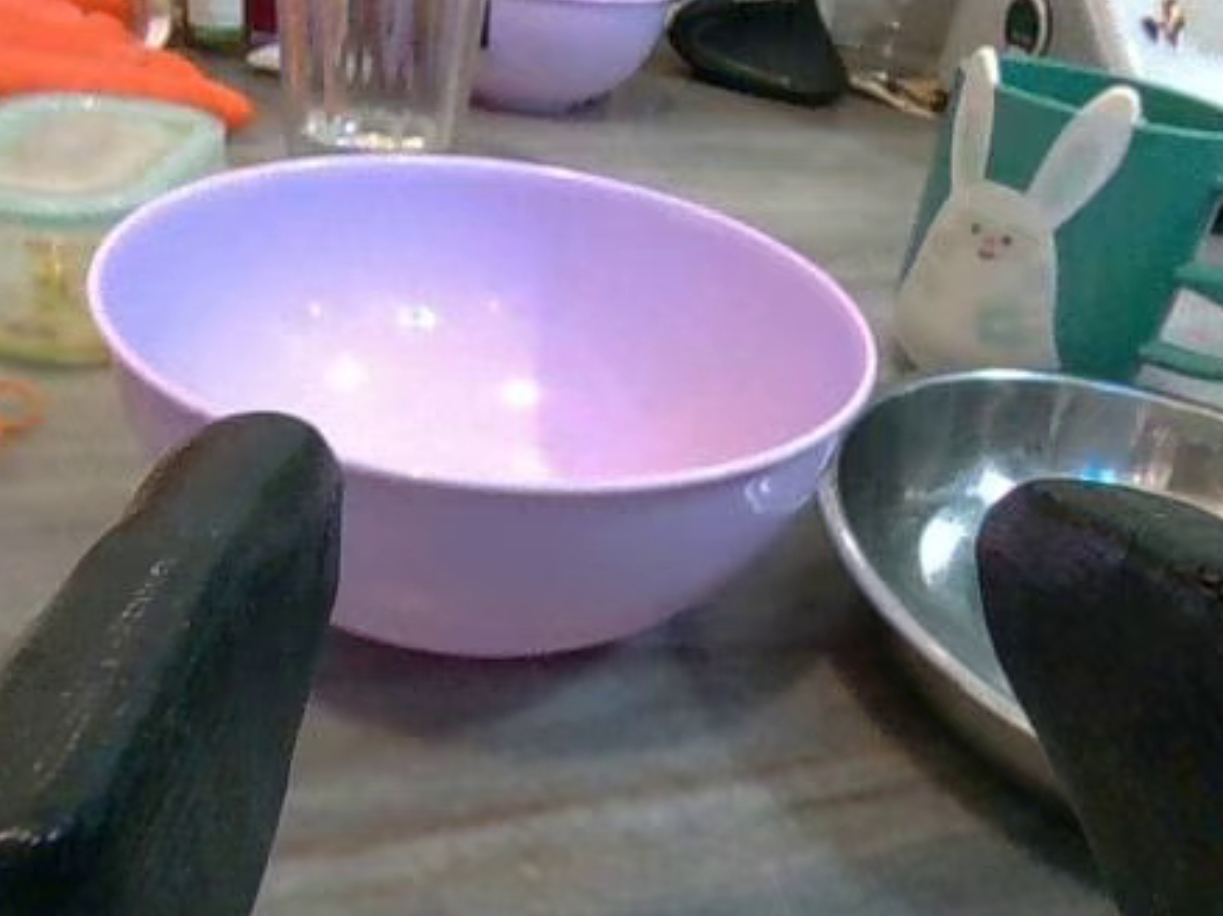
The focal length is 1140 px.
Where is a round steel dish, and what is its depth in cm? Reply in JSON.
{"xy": [928, 495], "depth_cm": 25.4}
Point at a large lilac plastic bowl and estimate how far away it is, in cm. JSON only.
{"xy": [495, 386], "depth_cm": 26.2}
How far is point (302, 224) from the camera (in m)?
0.245
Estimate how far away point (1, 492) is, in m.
0.237
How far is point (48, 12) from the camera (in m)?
0.479
